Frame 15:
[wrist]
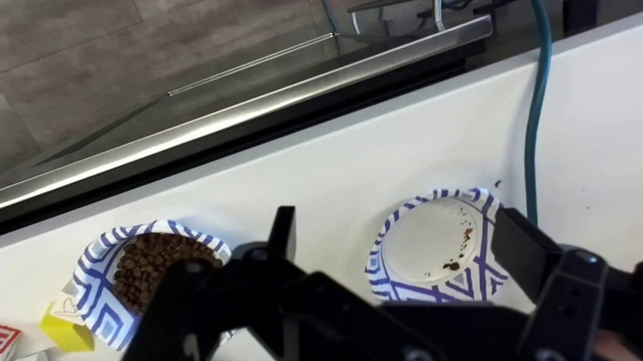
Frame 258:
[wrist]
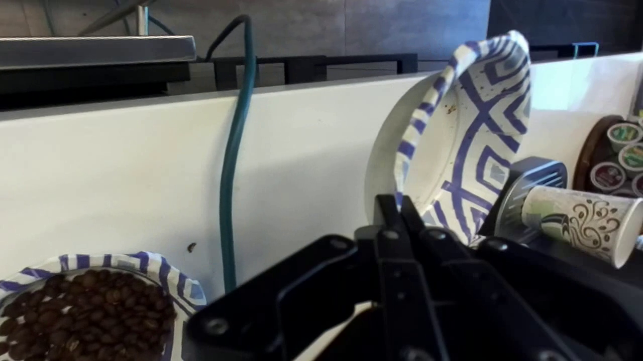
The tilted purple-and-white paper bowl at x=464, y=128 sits 21.8 cm from the camera.
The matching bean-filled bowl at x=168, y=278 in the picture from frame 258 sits 23.2 cm from the camera.
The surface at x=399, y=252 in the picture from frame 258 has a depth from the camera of 11.7 cm.
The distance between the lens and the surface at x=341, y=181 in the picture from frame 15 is 34.0 cm.
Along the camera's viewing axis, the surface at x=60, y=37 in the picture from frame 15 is 105.2 cm out.
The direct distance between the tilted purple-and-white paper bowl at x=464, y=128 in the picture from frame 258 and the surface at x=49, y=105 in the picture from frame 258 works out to 26.6 cm.
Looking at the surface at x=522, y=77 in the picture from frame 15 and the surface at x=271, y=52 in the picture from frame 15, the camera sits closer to the surface at x=522, y=77 in the picture from frame 15.
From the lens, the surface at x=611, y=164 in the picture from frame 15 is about 36.2 cm away.
